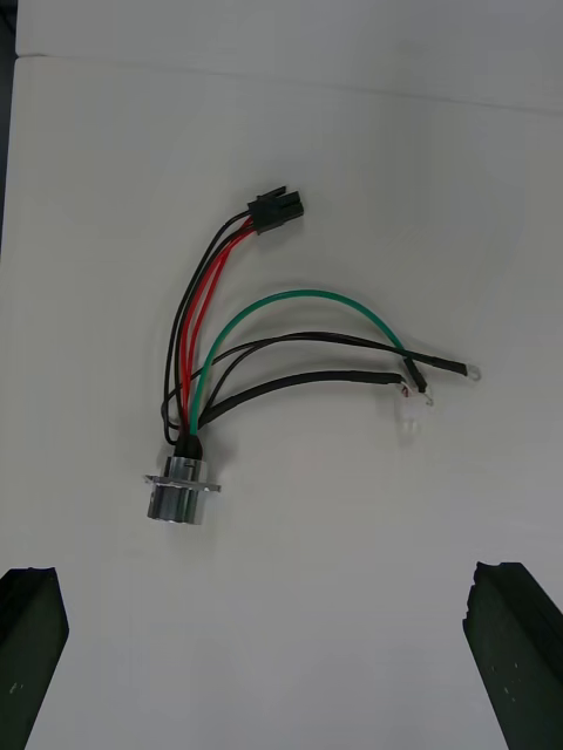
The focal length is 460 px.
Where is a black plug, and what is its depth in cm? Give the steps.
Position in the image: (276, 213)
Opposite edges: (251, 218), (300, 199)
Size in the image = sqrt((300 - 251)^2 + (218 - 199)^2) = 53 px
True size ≈ 2.5 cm
Depth = focal length * true size / size in the image = 460 * 2.5 / 53 = 21.7 cm
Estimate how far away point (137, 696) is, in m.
0.248
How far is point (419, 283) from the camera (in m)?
0.222
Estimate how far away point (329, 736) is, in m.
0.245
